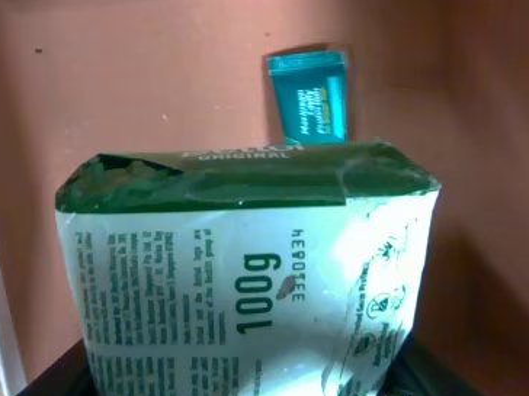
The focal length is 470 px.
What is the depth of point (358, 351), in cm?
6.8
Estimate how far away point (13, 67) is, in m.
0.194
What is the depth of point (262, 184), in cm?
6.2
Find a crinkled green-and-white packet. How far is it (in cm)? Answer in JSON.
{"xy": [246, 250], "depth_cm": 6.1}
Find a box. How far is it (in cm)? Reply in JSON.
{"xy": [103, 12], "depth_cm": 20.3}
